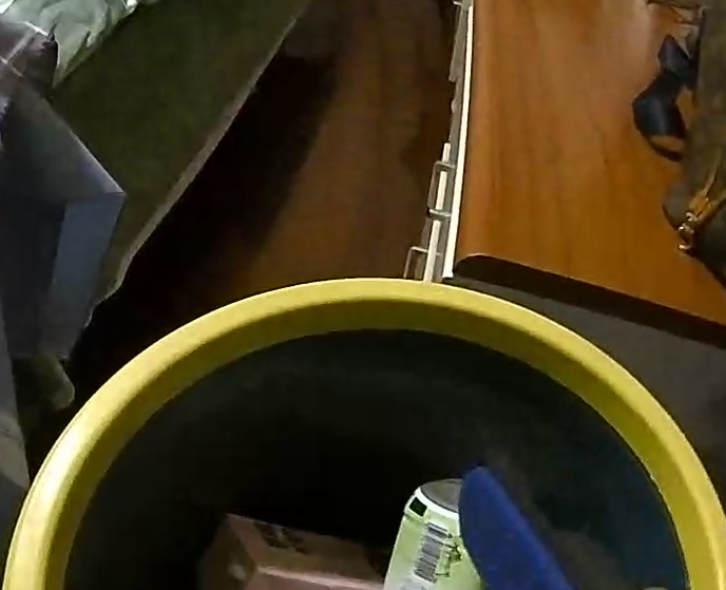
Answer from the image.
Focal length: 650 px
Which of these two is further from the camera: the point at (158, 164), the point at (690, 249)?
the point at (158, 164)
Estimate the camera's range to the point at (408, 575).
10.1 in
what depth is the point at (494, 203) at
20.5 in
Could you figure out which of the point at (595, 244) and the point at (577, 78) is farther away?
the point at (577, 78)
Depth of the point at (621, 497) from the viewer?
9.2 in
